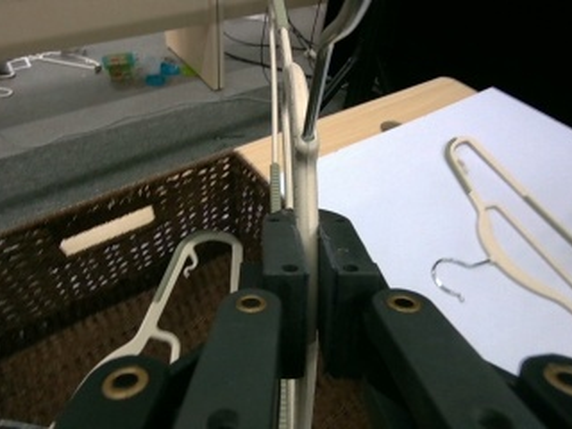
Is it the surface at x=183, y=229 or the surface at x=344, y=50 that's farther from the camera?
The surface at x=344, y=50
Camera distance of the surface at x=394, y=108?
~70.4 cm
Given the surface at x=453, y=206 and the surface at x=501, y=134, return the one closer to the camera.
The surface at x=453, y=206
Depth reading at the surface at x=263, y=65?
~211.4 cm
